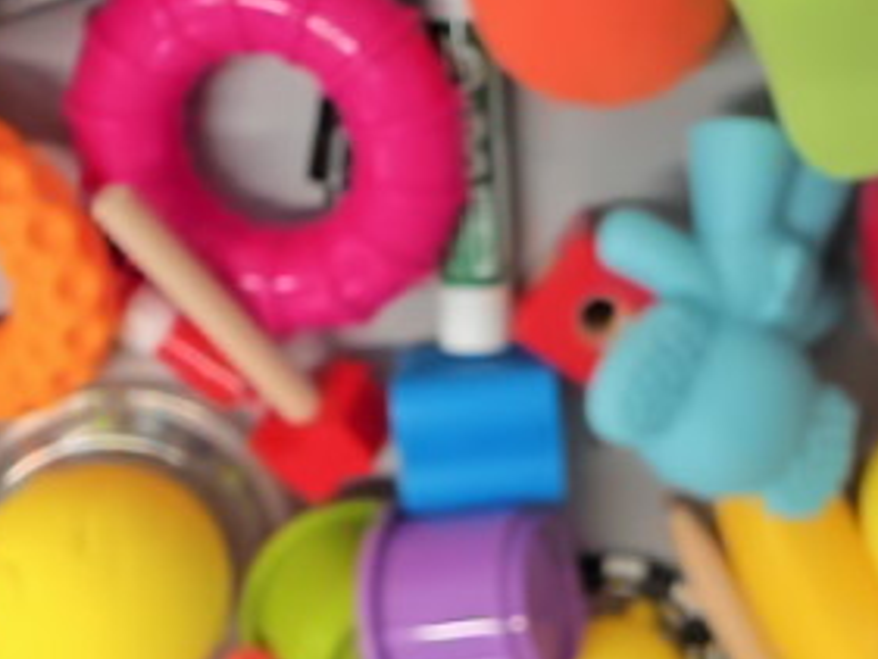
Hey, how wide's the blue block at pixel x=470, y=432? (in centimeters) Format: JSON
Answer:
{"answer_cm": 4.2}
